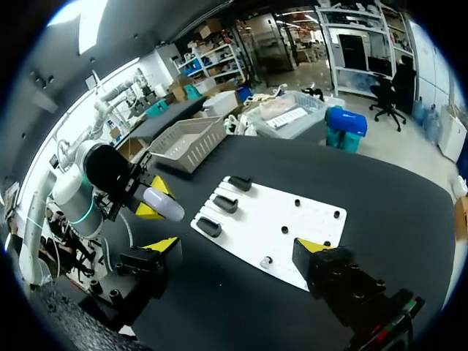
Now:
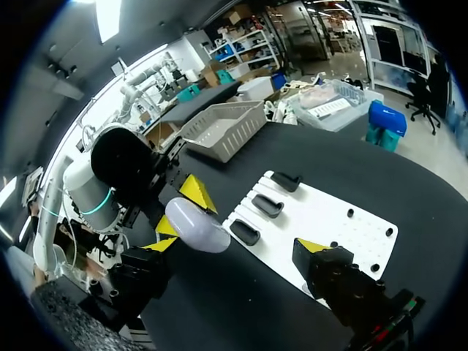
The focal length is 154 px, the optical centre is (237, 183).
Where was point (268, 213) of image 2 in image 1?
[226, 209]
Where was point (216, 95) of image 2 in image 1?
[183, 110]
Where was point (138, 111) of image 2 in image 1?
[108, 127]
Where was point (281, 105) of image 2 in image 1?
[243, 118]
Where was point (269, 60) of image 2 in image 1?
[235, 73]
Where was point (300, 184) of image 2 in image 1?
[252, 184]
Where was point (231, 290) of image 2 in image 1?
[203, 279]
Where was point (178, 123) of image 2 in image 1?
[147, 139]
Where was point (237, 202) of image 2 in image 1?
[201, 204]
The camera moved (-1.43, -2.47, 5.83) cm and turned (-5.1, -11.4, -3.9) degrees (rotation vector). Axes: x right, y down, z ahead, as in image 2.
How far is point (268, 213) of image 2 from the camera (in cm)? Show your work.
Match in image 1: (226, 209)
Lens distortion: small
With the camera's turn undone = (226, 209) rotated by (5.1, 11.4, 3.9) degrees = (255, 195)
Parallax in y = 195 - 213 = -18 px
Pixels from centre = 195 - 183 = 12 px
Depth = (focal length × move down - pixels from centre × move ahead) / parallax = (154 × (-2.47) - 12 × 5.83) / (-18) = (-380.38 - 69.96) / (-18) = -450.34 / (-18) = 25.0 cm
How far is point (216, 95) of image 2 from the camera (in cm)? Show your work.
Match in image 1: (183, 110)
Lens distortion: too large to triangulate
Depth ≈ 120.1 cm
